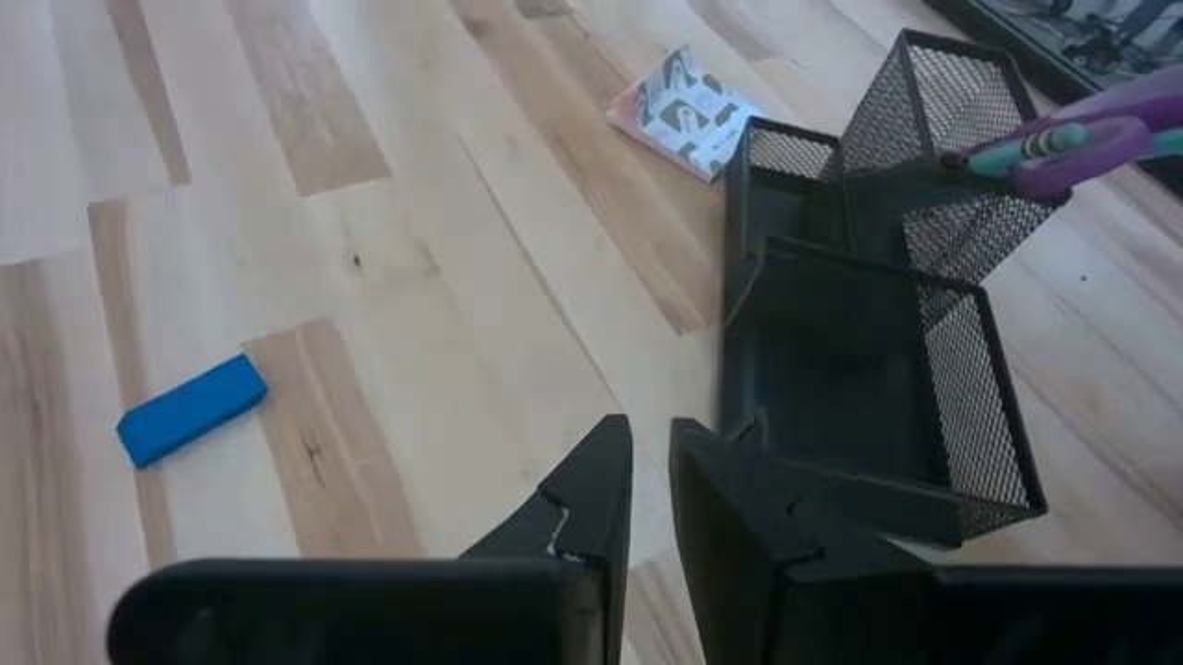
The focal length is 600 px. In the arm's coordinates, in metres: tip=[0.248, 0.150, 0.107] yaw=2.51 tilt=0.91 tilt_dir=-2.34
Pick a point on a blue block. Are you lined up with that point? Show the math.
Blue block: at (191, 407)
Where the gripper would land if it went straight down: (564, 567)
Offset right in the image ~ -0.144 m
Offset up in the image ~ 0.052 m
Image right, in the arm's axes = (cos(yaw), sin(yaw)) = (cos(2.51), sin(2.51)) = (-0.807, 0.590)
Image up, in the arm's axes = (-sin(yaw), cos(yaw)) = (-0.590, -0.807)
Move = offset right * image right + offset up * image up = -0.144 * (-0.807, 0.590) + 0.052 * (-0.590, -0.807) = (0.086, -0.127) m
Target = tip + move = (0.248, 0.150) + (0.086, -0.127) = (0.334, 0.023) m
Distance to move = sqrt(0.086**2 + (-0.127)**2) = 0.153 m
Lined up (within 0.02 m)? 0.153 >= 0.02, so no
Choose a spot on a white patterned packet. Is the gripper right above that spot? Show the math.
White patterned packet: at (684, 111)
Where the gripper would land if it went straight down: (564, 567)
Offset right in the image ~ 0.068 m
Offset up in the image ~ 0.266 m
Image right, in the arm's axes = (cos(yaw), sin(yaw)) = (cos(2.51), sin(2.51)) = (-0.807, 0.590)
Image up, in the arm's axes = (-sin(yaw), cos(yaw)) = (-0.590, -0.807)
Move = offset right * image right + offset up * image up = 0.068 * (-0.807, 0.590) + 0.266 * (-0.590, -0.807) = (-0.212, -0.175) m
Target = tip + move = (0.248, 0.150) + (-0.212, -0.175) = (0.036, -0.025) m
Distance to move = sqrt((-0.212)**2 + (-0.175)**2) = 0.275 m
Lined up (within 0.02 m)? 0.275 >= 0.02, so no
